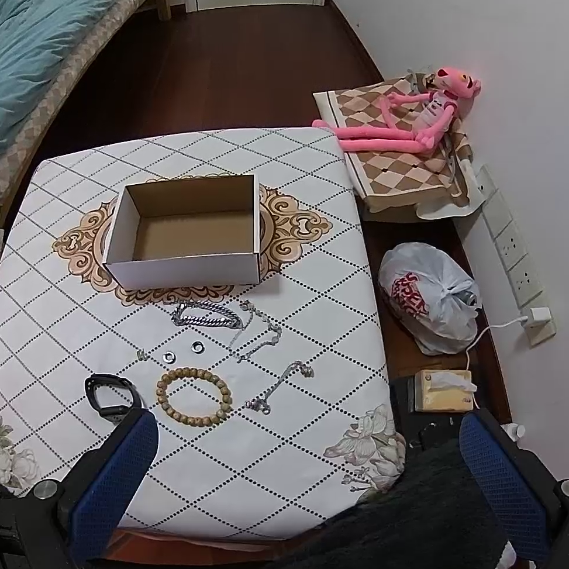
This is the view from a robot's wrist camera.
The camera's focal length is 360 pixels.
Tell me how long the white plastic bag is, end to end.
32.1 cm
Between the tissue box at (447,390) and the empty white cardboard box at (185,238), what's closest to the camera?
The empty white cardboard box
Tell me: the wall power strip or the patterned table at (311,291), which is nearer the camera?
The patterned table
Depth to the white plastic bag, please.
76.1 cm
